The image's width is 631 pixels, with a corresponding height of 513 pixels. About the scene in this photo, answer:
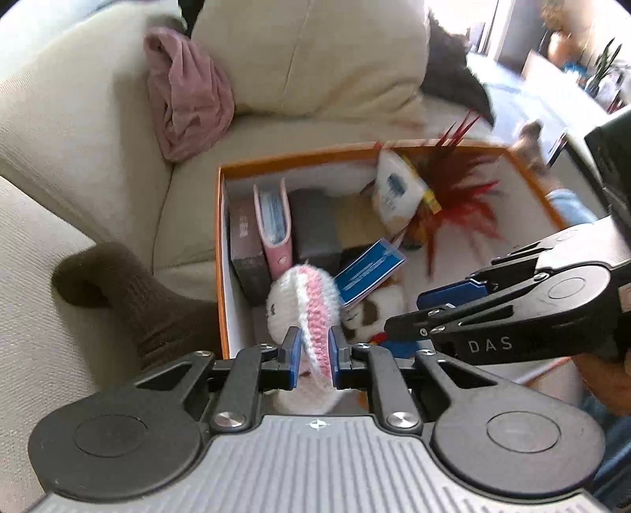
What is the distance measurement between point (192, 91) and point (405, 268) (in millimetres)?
354

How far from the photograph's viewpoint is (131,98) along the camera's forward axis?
0.295 metres

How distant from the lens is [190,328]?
219 millimetres

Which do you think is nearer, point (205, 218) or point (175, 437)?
point (175, 437)

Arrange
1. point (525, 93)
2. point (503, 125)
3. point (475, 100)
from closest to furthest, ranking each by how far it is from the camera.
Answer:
point (475, 100)
point (503, 125)
point (525, 93)

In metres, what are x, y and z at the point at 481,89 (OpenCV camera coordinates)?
(0.368, -0.394, 0.505)

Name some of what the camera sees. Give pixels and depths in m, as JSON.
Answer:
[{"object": "brown sock", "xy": [129, 296], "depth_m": 0.206}, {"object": "pink cloth", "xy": [184, 99], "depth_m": 0.325}, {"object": "orange box", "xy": [275, 160], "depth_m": 0.219}, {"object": "cream cushion", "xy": [315, 55], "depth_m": 0.362}]

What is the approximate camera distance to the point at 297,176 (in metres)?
0.237

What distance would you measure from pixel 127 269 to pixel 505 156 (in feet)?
1.259

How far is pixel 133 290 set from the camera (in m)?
0.207

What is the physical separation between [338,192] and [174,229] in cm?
21.5

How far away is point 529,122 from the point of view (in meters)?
0.456

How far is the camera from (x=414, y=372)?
90 mm

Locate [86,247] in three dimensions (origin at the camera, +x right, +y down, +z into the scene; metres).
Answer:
(-0.223, -0.015, 0.217)

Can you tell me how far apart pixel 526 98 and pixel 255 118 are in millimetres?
2192

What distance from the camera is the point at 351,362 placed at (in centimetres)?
10.5

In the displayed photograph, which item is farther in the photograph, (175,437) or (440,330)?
(440,330)

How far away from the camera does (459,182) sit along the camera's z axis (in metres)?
0.261
